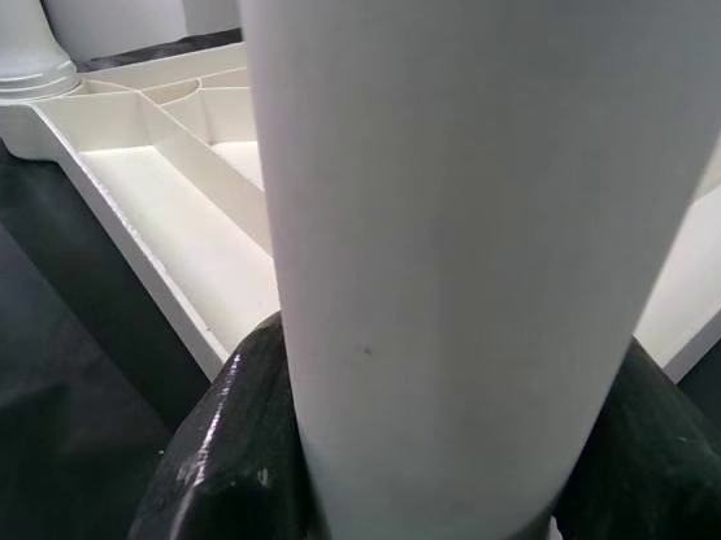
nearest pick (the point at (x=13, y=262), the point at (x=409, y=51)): the point at (x=409, y=51)
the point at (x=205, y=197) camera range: 0.267 metres
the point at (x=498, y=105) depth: 0.042 metres
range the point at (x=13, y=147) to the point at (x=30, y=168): 0.016 metres
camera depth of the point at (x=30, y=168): 0.324 metres
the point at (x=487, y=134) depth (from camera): 0.043 metres
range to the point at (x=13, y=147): 0.323 metres
